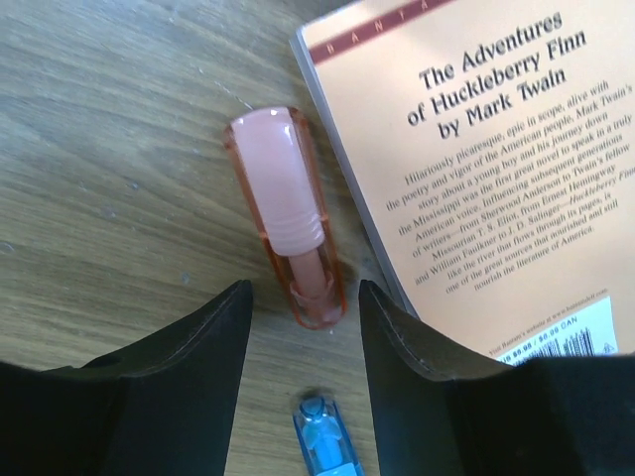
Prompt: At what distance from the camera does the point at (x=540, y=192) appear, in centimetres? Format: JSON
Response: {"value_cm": 13.5}

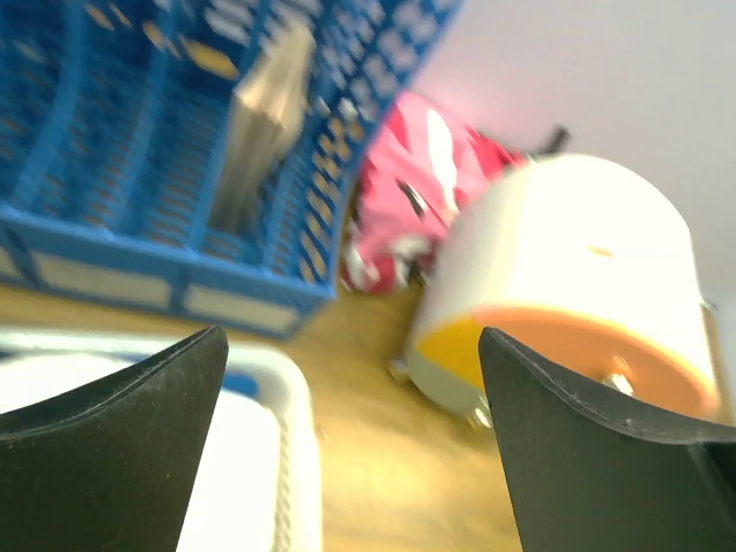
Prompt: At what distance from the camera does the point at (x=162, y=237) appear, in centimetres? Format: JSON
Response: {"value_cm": 42.3}

